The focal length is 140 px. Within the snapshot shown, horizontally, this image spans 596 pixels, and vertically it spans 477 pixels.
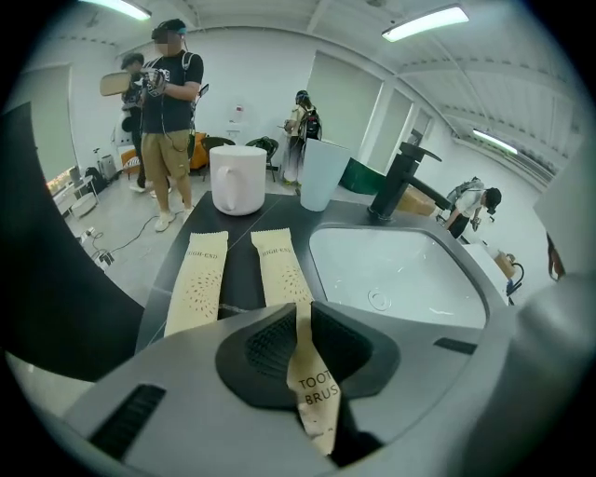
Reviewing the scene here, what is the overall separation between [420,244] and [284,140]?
282.7 cm

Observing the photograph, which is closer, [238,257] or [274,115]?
[238,257]

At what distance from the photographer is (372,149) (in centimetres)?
279.9

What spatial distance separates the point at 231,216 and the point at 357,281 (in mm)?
217

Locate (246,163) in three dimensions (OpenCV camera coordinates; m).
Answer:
(-0.069, -0.095, 0.165)

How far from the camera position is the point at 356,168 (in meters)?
2.403

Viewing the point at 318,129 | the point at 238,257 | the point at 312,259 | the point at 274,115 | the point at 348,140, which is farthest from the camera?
the point at 348,140

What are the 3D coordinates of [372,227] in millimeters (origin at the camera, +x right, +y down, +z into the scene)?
(161, -19, 291)

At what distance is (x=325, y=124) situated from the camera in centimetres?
234.6

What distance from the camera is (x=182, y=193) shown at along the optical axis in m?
1.061

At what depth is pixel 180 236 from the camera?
0.157 m

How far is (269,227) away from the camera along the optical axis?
0.699 feet

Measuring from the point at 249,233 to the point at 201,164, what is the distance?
8.667 ft

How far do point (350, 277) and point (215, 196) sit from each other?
0.235m

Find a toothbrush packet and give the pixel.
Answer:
(312,391)

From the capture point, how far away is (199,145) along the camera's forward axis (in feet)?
5.626

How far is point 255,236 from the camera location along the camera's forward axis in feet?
0.581

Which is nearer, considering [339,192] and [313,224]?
[313,224]
